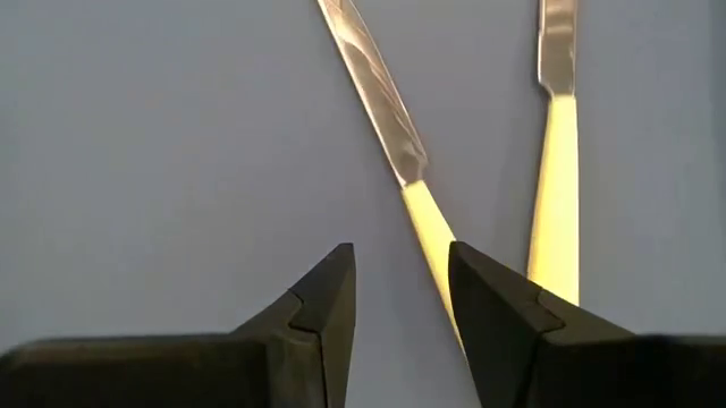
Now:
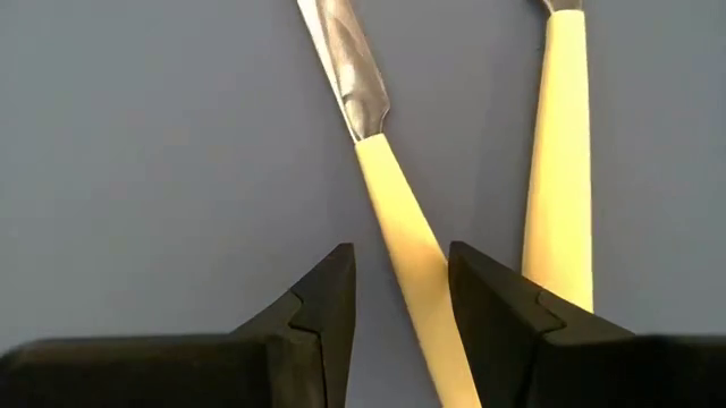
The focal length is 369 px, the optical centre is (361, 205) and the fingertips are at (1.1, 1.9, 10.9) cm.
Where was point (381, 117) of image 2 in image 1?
[422, 169]
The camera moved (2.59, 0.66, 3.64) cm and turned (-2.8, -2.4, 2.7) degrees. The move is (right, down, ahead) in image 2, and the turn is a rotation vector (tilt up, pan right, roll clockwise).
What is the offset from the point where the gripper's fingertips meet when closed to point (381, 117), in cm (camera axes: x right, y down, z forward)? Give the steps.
In image 1: (422, 169)
Lens distortion: small
Without the rotation = (422, 169) rotated by (2.8, 2.4, -2.7) degrees = (436, 147)
Parallax in x = 436 - 381 = 55 px
Pixels from centre = 436 - 361 = 75 px
Depth = (focal length * move right - pixels from centre * move ahead) / parallax = (369 * 2.59 - 75 * 3.64) / 55 = (955.71 - 273) / 55 = 682.71 / 55 = 12.4 cm
Right of the camera = (x - centre x) * depth / focal length = (381 - 361) * 12.4 / 369 = 0.7 cm
Down from the camera = (y - centre y) * depth / focal length = (117 - 205) * 12.4 / 369 = -3.0 cm
Offset = (right, down, depth) - fingertips = (0.7, -3.0, 12.4) - (1.1, 1.9, 10.9) = (-0.4, -4.9, 1.5) cm
Would closing now pinch that exact spot? no
